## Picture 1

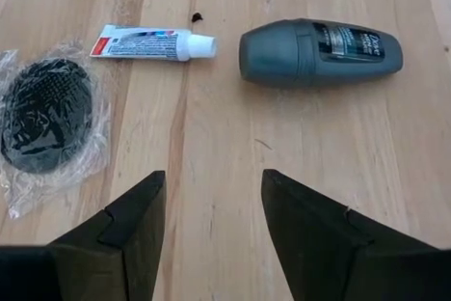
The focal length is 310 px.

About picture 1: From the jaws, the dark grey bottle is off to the right as seen in the photo.
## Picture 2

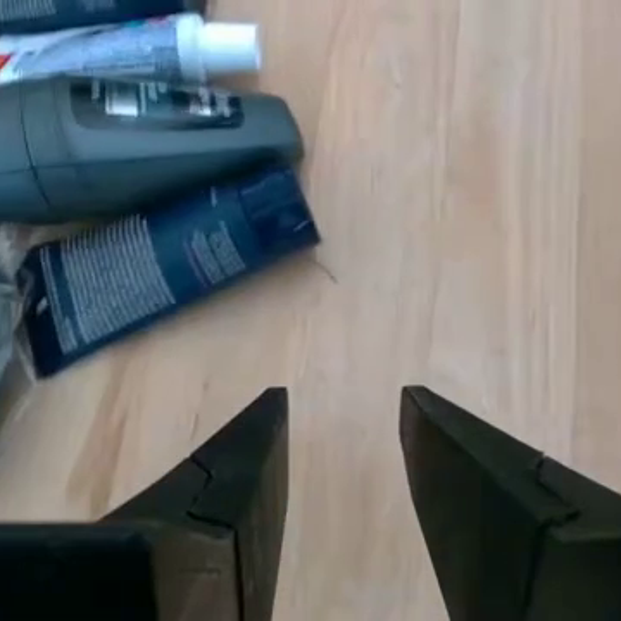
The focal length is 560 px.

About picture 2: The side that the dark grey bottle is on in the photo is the left.
